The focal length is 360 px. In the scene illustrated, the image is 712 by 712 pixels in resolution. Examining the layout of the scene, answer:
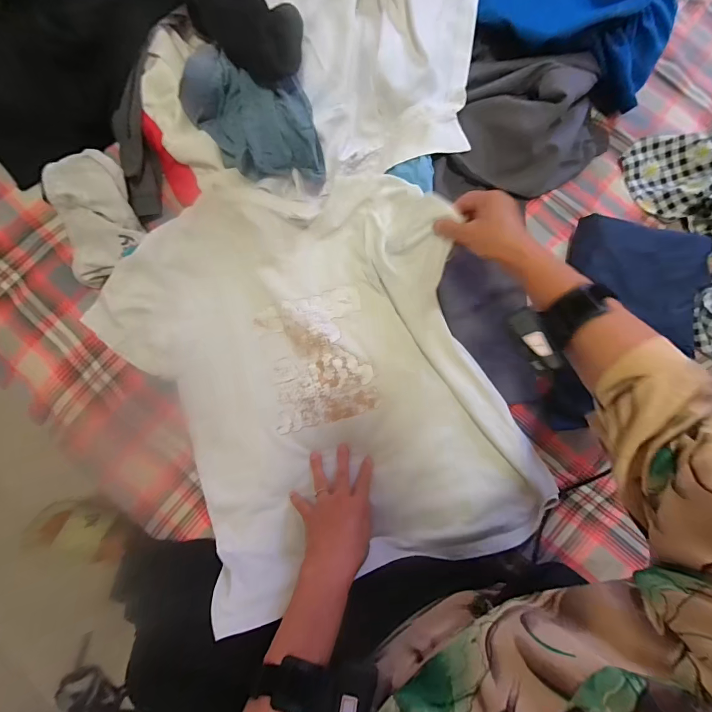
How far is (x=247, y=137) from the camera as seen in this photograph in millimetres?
445

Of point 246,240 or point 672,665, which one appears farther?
point 246,240

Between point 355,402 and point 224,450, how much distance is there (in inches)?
7.38

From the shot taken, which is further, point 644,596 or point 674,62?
point 674,62

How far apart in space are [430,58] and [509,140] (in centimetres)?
16.2

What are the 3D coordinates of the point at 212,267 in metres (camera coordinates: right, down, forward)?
(-0.197, -0.121, 0.492)

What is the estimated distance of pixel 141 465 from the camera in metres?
0.50

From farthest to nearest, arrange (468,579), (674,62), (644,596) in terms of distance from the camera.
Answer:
(674,62) > (468,579) > (644,596)

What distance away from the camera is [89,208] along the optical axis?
46.1 cm

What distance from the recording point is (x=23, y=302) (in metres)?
0.51

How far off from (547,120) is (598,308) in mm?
323

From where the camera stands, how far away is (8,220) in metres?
0.52

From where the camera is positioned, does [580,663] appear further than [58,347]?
No

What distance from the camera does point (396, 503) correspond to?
1.641 feet

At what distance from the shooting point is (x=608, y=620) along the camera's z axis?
0.23 m

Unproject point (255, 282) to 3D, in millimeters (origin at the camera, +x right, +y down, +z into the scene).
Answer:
(-140, -102, 499)

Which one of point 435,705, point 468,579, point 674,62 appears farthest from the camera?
point 674,62

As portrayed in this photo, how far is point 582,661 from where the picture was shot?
7.98 inches

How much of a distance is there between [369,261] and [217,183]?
229 mm

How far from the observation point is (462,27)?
0.52 metres

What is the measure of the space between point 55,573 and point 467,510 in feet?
3.61

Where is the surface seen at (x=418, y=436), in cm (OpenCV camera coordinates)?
(8.8, 11.4, 50.4)

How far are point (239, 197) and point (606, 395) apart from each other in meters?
0.49
